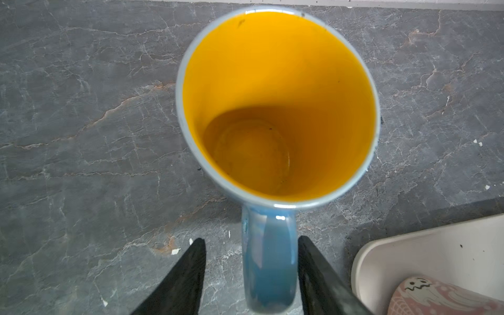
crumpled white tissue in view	No
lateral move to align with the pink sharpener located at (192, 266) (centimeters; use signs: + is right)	Pink sharpener not found
